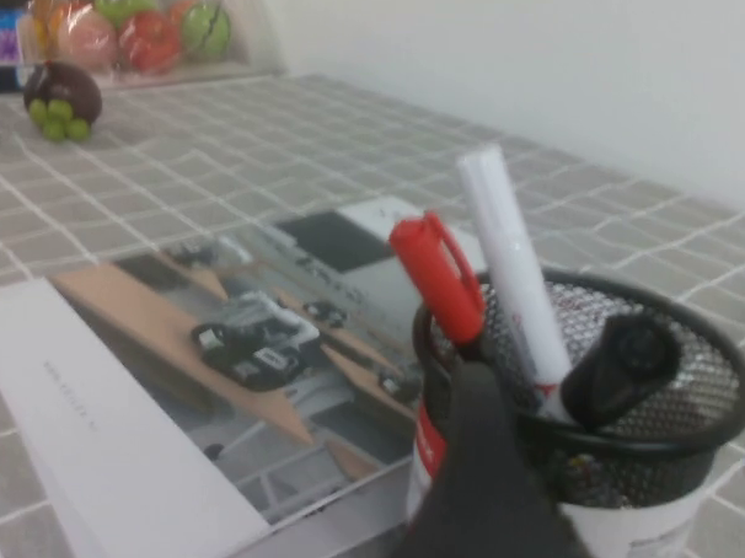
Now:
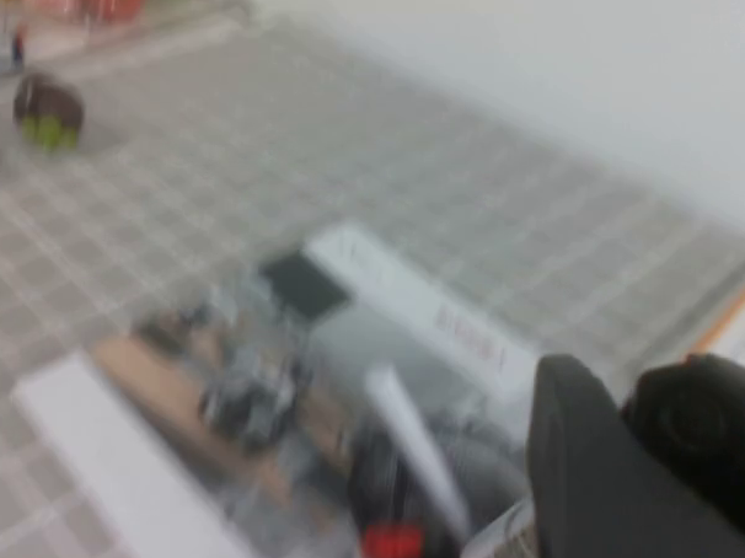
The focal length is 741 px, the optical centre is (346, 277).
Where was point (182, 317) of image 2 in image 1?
[185, 250]
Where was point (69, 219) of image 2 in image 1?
[66, 187]
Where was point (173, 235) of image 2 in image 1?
[184, 205]
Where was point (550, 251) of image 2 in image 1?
[627, 247]
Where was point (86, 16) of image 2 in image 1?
[117, 65]
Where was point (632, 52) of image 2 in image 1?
[706, 52]
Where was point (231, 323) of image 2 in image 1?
[246, 260]
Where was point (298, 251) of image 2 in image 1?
[330, 211]
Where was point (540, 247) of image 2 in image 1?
[615, 243]
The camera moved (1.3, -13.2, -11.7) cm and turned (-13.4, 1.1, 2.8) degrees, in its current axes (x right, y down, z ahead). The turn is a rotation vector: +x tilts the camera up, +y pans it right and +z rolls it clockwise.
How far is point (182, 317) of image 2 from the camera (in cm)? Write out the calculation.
Match in image 1: (185, 250)
Lens distortion: small
Corrected for the turn = (185, 250) rotated by (13.4, -1.1, -2.8) degrees = (158, 80)
Shift in y = 80 - 317 = -237 px
Pixels from centre = 80 - 277 = -197 px
Depth = (focal length * move down - pixels from centre * move ahead) / shift = (741 * (-13.2) - (-197) * (-11.7)) / (-237) = (-9781.2 - 2304.9) / (-237) = -12086.1 / (-237) = 51.0 cm
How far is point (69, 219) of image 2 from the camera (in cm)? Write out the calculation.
Match in image 1: (66, 187)
Lens distortion: small
Corrected for the turn = (66, 187) rotated by (13.4, -1.1, -2.8) degrees = (24, 17)
Shift in y = 17 - 219 = -202 px
Pixels from centre = 17 - 277 = -260 px
Depth = (focal length * move down - pixels from centre * move ahead) / shift = (741 * (-13.2) - (-260) * (-11.7)) / (-202) = (-9781.2 - 3042) / (-202) = -12823.2 / (-202) = 63.5 cm
